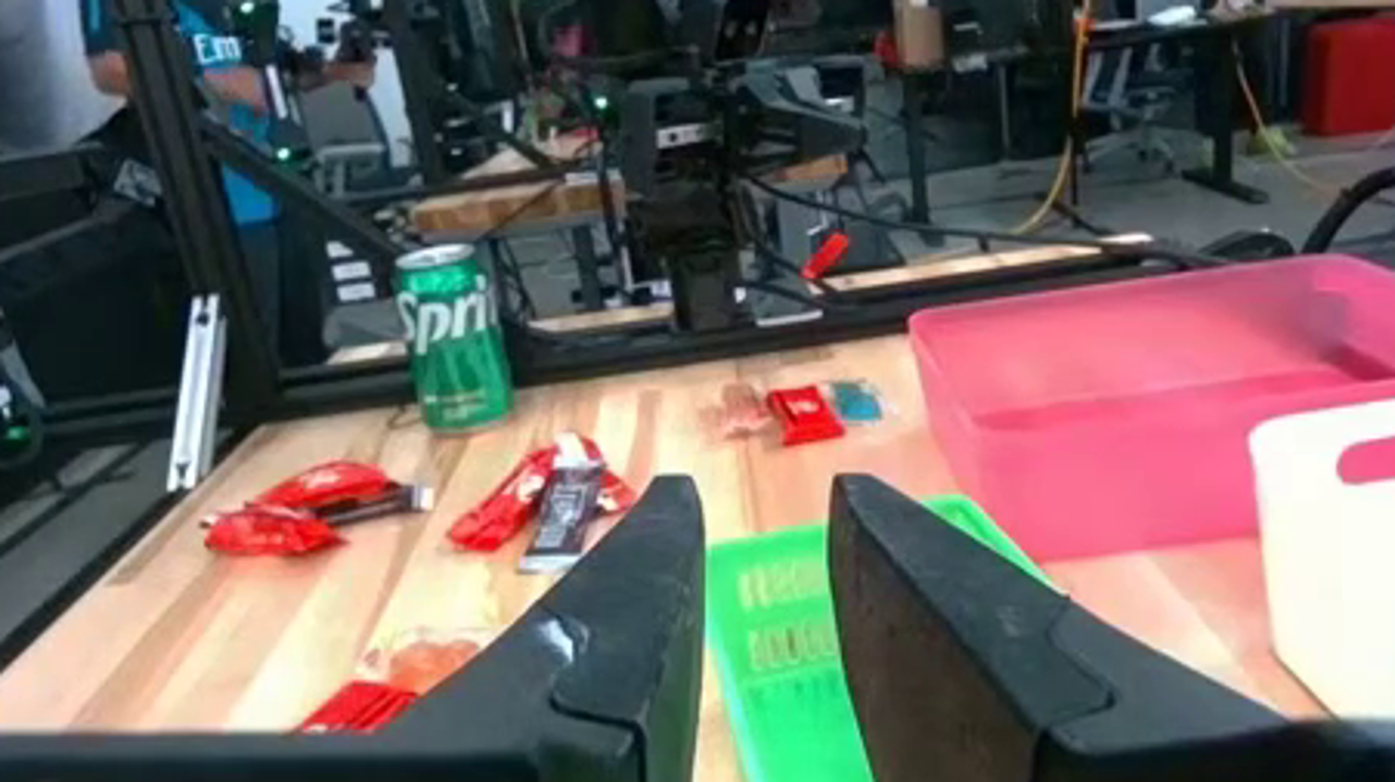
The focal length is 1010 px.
Input: Give me the longest visible dimension of the green can at pixel [446, 307].
A: 26.9 centimetres B: 5.7 centimetres C: 12.4 centimetres
Output: C
Input: From this photo, how wide is the green can at pixel [446, 307]?
A: 6.1 centimetres B: 2.1 centimetres C: 3.0 centimetres D: 4.3 centimetres
Output: A
